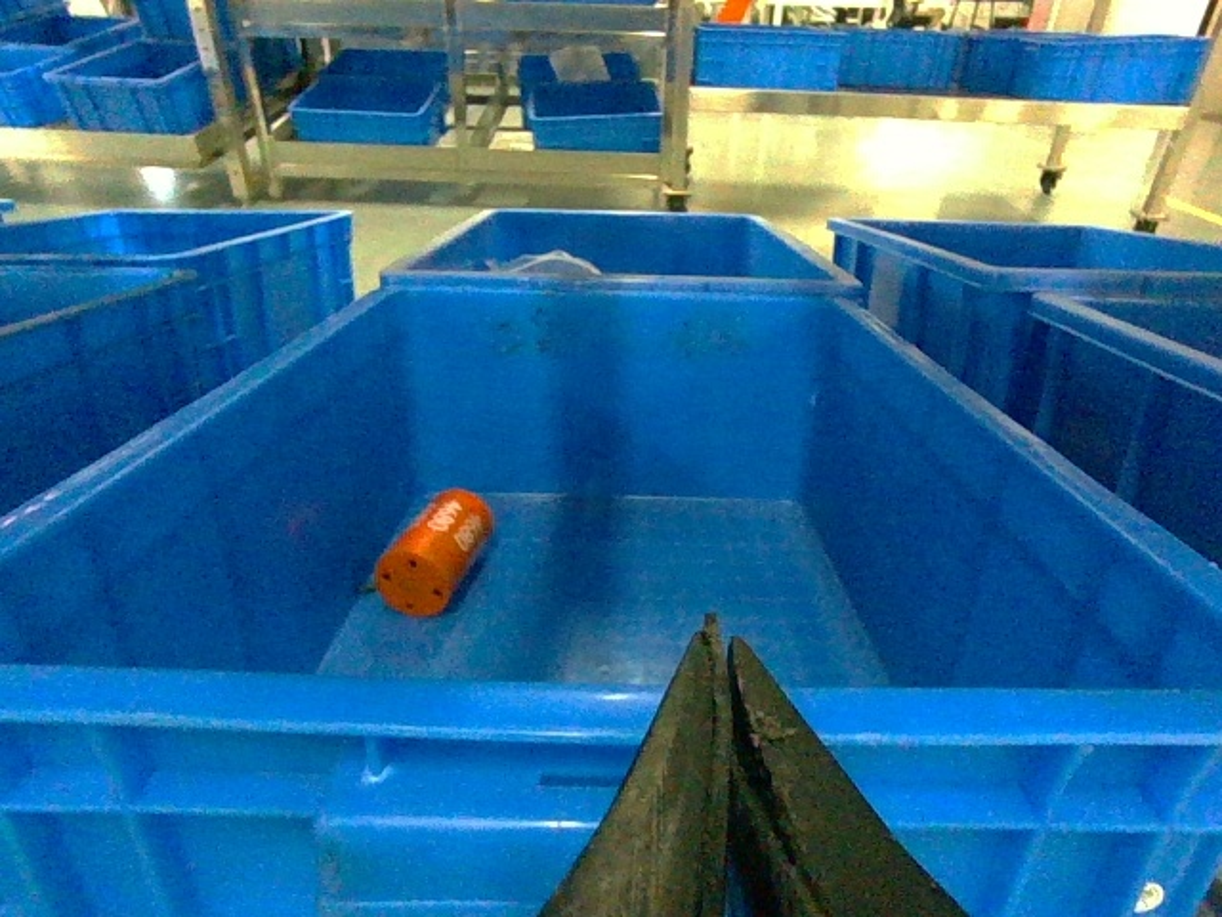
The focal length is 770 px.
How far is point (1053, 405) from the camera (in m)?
0.518
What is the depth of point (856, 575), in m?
0.447
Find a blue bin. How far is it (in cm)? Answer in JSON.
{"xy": [951, 285], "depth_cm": 63.1}
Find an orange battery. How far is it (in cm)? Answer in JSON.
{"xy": [422, 568], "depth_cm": 42.6}
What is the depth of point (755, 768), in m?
0.076
